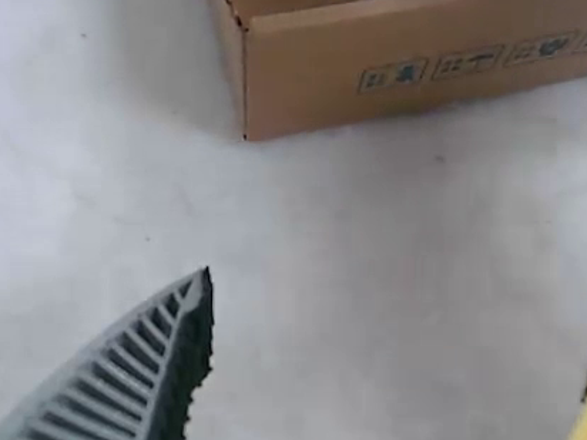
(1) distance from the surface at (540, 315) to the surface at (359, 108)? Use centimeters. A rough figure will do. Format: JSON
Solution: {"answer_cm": 7}
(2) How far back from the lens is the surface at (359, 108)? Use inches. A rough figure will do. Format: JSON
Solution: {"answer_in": 7}
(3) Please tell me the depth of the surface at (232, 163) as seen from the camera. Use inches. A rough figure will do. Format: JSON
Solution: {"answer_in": 7}
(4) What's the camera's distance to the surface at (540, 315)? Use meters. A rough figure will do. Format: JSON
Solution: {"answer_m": 0.18}
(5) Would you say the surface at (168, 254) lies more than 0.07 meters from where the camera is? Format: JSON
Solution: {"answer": true}
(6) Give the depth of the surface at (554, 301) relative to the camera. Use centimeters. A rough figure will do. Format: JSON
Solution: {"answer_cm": 18}
